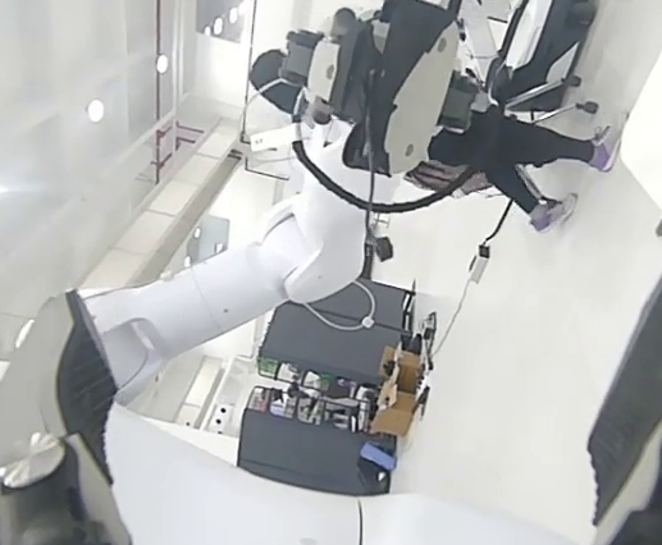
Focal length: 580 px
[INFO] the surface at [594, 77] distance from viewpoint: 252 cm.
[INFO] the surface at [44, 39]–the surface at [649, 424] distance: 672 cm.
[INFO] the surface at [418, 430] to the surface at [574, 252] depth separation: 213 cm.
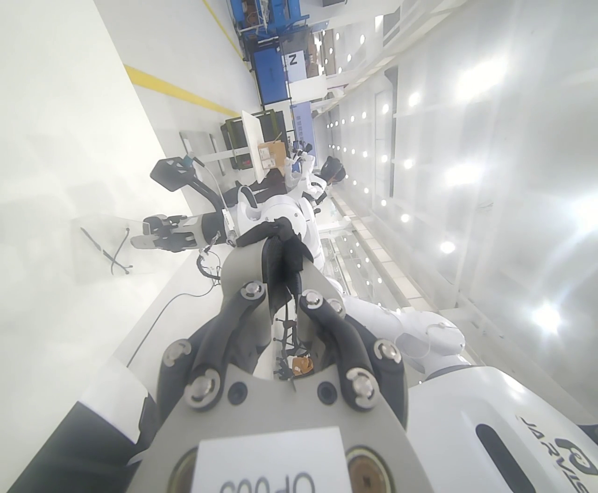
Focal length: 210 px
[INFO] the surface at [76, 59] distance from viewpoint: 33 cm.
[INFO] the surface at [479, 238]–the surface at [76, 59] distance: 543 cm.
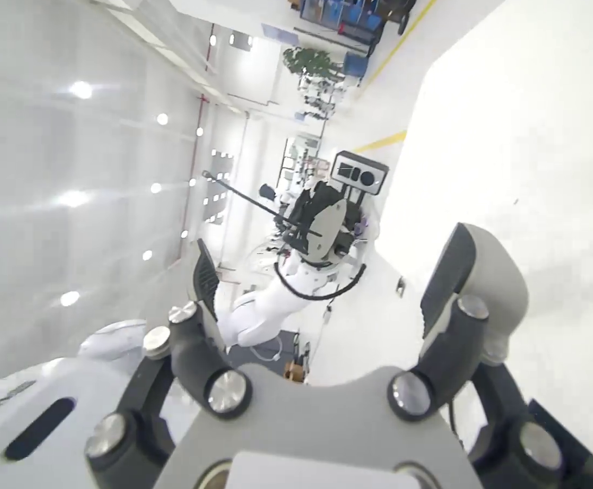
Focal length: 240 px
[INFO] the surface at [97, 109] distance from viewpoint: 463 cm.
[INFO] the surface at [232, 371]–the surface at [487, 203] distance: 44 cm.
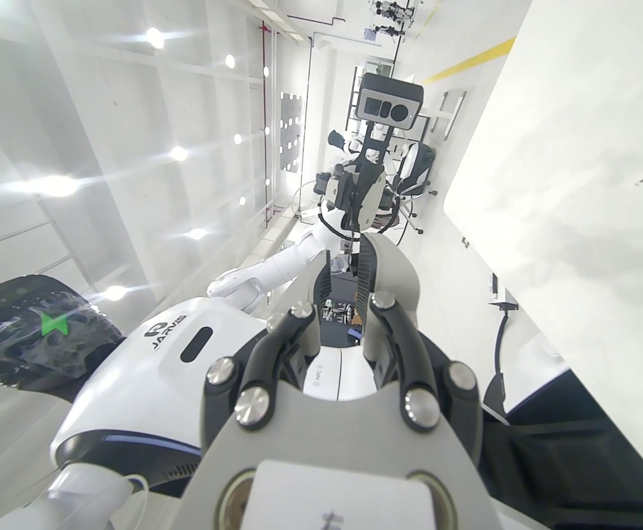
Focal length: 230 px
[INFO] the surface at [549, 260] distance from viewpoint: 33 cm.
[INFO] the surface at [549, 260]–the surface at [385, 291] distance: 37 cm.
